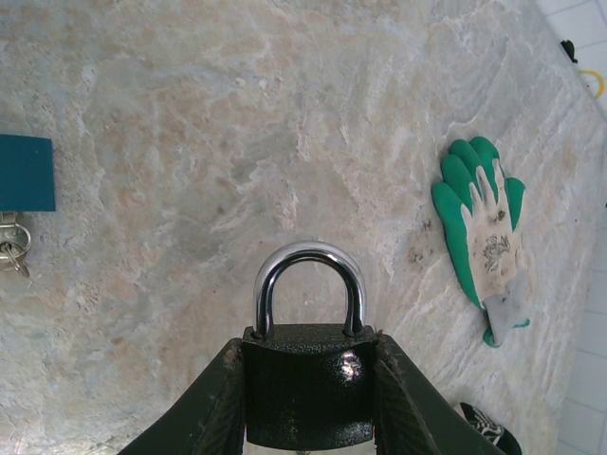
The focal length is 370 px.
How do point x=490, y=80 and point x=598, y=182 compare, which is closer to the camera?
point x=490, y=80

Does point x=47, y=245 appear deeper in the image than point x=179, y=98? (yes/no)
no

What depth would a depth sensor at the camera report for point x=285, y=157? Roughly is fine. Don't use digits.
ten inches

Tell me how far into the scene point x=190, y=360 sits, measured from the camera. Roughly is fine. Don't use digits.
nine inches

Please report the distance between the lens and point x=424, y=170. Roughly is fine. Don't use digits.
thirteen inches

